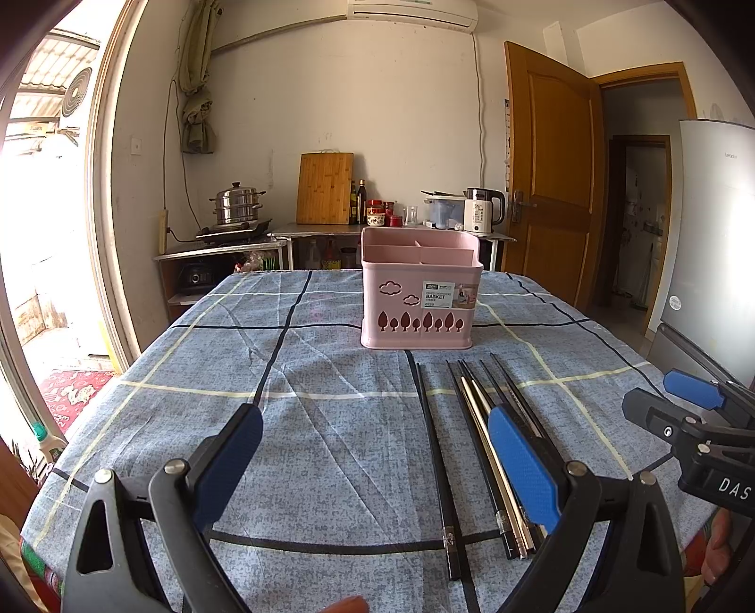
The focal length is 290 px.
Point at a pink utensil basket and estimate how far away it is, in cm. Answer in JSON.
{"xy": [418, 302], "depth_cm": 34.3}
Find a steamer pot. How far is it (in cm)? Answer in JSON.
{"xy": [236, 205], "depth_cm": 125.1}
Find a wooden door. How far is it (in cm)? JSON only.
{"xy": [552, 165], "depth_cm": 123.0}
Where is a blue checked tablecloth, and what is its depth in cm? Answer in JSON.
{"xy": [307, 425], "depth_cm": 23.6}
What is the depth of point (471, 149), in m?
1.501
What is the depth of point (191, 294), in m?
1.345
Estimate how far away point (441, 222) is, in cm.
149.5
